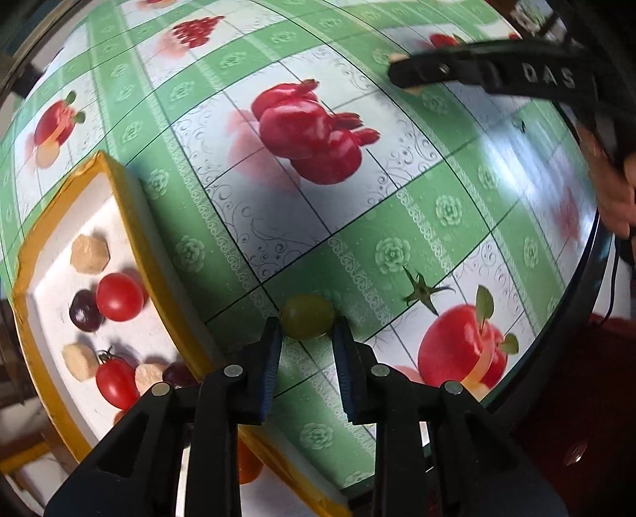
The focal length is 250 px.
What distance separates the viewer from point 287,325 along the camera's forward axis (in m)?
0.113

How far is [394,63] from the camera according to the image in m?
0.093

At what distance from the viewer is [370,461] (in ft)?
0.395

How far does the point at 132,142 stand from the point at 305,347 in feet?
0.641

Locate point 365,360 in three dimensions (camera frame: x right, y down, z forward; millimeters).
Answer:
(23, 38, 87)

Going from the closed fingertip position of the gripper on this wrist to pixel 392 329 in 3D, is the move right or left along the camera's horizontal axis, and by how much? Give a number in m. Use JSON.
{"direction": "right", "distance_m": 0.049}

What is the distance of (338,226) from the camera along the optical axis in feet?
0.432

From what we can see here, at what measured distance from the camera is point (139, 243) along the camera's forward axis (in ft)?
0.331

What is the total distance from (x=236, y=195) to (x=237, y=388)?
10.3 centimetres

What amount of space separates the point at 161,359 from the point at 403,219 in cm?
17.0

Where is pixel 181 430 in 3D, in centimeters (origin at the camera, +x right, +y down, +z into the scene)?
(-4.1, 5.6, 5.8)

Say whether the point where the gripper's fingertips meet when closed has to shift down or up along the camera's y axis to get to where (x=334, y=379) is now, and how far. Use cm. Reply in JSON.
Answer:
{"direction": "down", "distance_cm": 3.2}

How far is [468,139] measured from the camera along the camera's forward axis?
5.32 inches

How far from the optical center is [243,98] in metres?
0.139

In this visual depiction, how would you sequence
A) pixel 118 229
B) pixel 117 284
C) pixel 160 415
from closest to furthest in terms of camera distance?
pixel 160 415, pixel 117 284, pixel 118 229

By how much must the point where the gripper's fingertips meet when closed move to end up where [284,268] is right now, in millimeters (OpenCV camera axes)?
(-11, -31, 1)

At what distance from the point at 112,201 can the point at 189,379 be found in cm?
13.4

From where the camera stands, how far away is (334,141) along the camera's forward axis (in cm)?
13.5

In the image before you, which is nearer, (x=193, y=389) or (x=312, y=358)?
(x=193, y=389)

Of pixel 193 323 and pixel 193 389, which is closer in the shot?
pixel 193 389

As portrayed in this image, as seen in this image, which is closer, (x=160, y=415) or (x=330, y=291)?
(x=160, y=415)

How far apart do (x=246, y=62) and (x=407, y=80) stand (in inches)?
5.01

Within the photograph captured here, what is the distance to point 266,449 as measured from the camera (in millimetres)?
88

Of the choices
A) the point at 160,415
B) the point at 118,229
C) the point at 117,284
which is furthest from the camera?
the point at 118,229

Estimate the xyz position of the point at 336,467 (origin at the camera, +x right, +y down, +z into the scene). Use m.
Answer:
(0.021, 0.139, 0.120)

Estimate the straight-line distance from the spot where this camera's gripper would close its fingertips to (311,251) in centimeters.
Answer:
4.0

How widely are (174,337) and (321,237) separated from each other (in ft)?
0.293
